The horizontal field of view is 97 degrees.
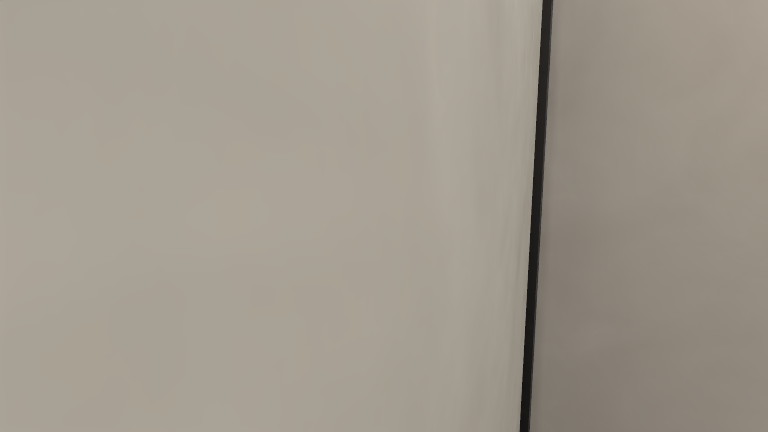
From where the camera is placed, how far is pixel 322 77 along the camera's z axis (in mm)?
85

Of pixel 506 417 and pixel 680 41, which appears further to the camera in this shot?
pixel 680 41

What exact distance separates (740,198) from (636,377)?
1.654 feet

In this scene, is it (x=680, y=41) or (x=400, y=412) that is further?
(x=680, y=41)

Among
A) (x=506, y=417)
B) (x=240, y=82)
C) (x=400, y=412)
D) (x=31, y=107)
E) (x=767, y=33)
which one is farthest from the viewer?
(x=767, y=33)

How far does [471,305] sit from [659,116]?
36.33 inches

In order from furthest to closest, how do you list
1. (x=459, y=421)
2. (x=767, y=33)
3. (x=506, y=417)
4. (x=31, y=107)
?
(x=767, y=33) → (x=506, y=417) → (x=459, y=421) → (x=31, y=107)

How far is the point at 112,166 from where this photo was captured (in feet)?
0.151

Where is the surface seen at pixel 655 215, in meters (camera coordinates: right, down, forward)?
(0.692, -0.001, 0.863)

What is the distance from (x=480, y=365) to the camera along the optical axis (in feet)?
1.011

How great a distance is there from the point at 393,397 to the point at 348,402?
0.037m

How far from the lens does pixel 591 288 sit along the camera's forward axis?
930mm

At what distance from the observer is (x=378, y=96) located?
112mm

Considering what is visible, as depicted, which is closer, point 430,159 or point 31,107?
point 31,107

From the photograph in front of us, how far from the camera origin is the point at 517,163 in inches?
19.70

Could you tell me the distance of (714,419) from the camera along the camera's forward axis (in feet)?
2.689

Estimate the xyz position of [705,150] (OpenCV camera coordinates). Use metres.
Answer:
(0.775, -0.158, 0.817)

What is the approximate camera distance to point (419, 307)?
0.157 metres

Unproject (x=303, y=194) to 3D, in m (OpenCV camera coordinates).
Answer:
(-0.019, -0.005, 0.081)

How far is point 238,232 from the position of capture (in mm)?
65

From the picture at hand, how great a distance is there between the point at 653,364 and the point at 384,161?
1099mm

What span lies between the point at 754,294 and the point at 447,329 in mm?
1011

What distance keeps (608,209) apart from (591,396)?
1.697 feet
